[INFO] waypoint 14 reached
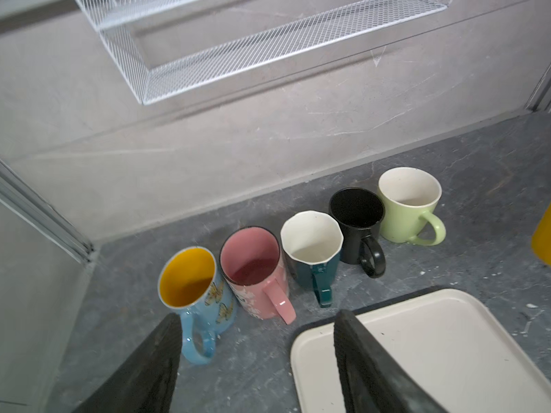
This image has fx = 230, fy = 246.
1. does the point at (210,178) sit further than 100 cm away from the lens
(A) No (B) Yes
A
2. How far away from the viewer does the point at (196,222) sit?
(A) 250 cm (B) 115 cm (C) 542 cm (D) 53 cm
D
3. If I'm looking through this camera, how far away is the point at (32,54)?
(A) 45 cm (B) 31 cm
B
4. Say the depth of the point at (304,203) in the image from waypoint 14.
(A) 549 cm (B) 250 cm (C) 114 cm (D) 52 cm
D
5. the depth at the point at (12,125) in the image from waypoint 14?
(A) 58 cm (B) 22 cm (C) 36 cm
C
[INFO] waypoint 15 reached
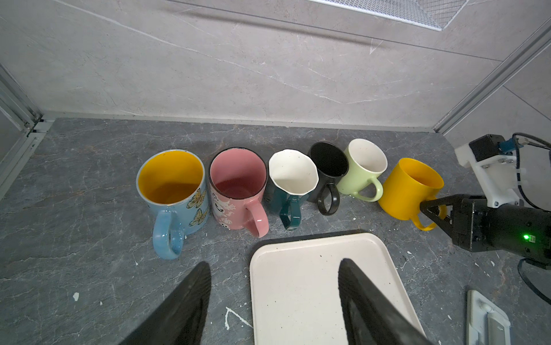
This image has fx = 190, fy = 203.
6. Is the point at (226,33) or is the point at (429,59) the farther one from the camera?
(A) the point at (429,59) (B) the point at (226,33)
A
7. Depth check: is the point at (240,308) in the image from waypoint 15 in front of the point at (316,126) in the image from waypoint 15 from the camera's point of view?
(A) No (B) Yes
B
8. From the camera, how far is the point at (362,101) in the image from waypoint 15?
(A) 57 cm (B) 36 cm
A
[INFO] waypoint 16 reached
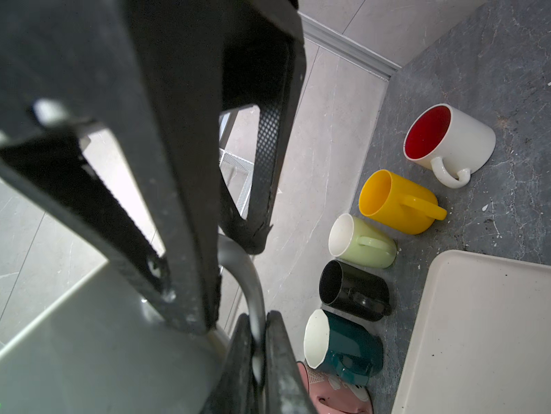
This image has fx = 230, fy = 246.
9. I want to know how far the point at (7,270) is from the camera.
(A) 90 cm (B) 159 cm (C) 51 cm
C
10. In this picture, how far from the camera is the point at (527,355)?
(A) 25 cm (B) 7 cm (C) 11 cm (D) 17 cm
A
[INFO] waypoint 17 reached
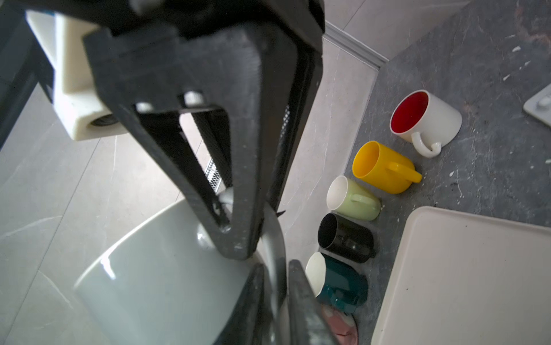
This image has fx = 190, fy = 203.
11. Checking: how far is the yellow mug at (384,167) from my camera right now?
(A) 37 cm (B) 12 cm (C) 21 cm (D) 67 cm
A
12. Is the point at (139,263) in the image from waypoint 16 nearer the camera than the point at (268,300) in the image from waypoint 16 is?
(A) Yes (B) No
A
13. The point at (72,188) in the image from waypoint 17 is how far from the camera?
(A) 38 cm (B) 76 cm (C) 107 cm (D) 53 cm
D
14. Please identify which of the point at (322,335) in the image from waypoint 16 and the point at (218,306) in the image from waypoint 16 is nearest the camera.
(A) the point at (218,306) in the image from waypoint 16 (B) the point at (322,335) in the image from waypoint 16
A
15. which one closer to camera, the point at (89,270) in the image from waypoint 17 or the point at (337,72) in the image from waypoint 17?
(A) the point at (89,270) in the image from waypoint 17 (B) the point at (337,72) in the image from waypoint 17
A
